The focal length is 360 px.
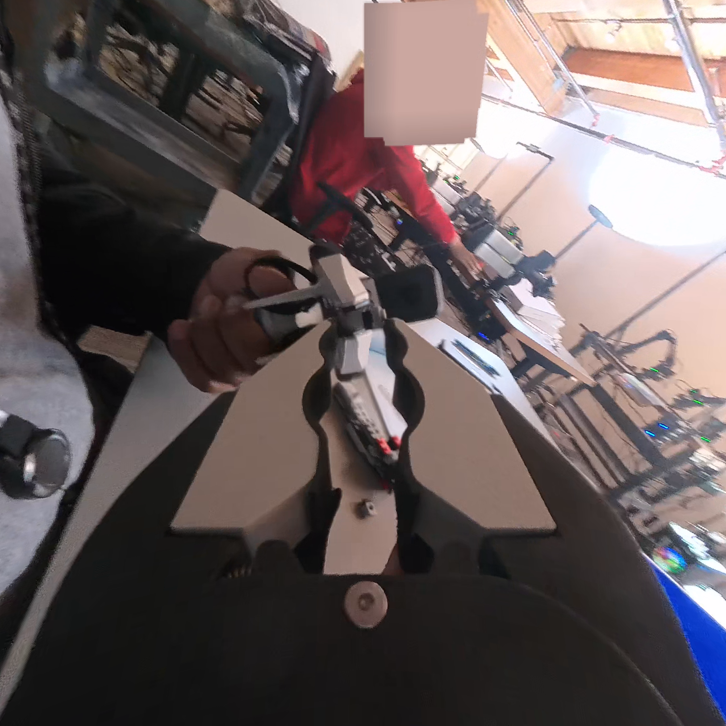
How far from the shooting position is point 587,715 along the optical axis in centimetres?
4.2

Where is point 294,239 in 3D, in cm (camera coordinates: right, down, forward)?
(-11.9, -21.7, 62.2)

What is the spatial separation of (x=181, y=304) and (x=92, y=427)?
0.103 metres

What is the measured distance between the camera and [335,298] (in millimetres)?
153

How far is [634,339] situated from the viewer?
3675 millimetres

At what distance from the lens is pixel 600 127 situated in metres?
4.875

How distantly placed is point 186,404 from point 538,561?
0.268 m

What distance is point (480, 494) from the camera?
71 millimetres

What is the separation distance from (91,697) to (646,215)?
17.735ft

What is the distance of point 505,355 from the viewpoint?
185.90 inches

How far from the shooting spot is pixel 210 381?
0.230 m

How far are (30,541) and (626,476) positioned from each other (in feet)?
11.753

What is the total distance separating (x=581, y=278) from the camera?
4.392m

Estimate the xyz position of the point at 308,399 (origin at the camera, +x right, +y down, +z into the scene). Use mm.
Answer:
(-15, 9, 96)

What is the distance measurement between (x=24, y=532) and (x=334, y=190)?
4.014 feet

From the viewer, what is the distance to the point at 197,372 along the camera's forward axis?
22.8 centimetres

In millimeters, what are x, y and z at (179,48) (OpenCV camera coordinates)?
(-997, -1716, 1931)

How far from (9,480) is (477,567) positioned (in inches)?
7.89
